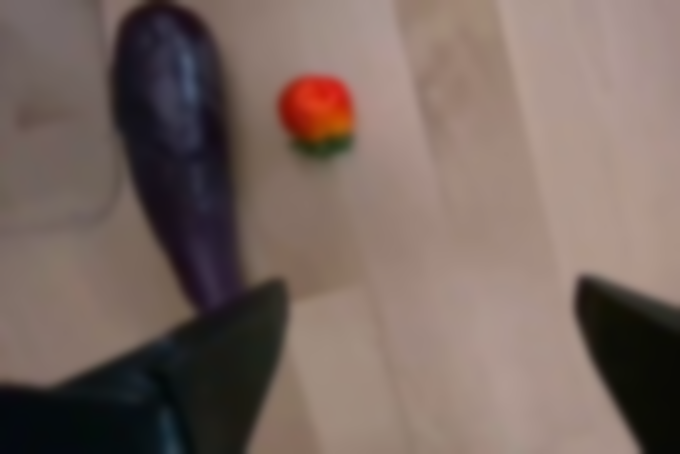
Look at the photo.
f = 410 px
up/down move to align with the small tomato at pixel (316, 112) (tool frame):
Up by 4 centimeters.
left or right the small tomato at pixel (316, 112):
Left.
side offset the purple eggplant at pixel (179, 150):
Left by 10 centimeters.
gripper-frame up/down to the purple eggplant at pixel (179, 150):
Up by 3 centimeters.
